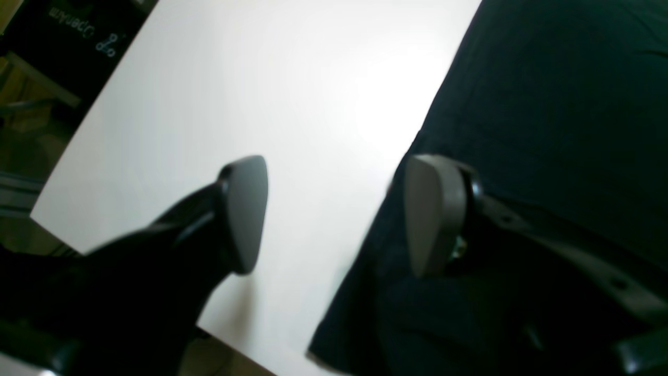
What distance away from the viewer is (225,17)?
26.3 centimetres

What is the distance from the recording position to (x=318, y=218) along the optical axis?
0.723 ft

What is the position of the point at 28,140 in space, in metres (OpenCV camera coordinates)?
(-1.251, -0.202, 1.116)

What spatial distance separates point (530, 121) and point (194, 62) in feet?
0.95

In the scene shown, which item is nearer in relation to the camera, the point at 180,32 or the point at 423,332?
the point at 423,332

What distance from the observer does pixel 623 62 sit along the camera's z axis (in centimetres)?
21.6

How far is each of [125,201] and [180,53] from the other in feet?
0.47

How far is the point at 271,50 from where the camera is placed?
251mm

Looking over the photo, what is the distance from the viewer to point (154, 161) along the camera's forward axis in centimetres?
24.2

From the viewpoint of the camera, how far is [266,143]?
0.24 metres

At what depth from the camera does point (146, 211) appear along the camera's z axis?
233 millimetres

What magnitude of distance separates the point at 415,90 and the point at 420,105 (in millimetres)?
14

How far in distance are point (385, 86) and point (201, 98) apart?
0.16m

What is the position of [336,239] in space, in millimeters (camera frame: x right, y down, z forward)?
(-3, 37, 216)

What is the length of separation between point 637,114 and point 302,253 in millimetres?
271

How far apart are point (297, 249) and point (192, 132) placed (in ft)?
0.45

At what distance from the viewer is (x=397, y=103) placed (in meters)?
0.23

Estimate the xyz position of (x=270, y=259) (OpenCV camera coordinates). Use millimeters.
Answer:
(-53, 53, 218)

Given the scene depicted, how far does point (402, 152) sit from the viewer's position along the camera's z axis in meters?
0.22
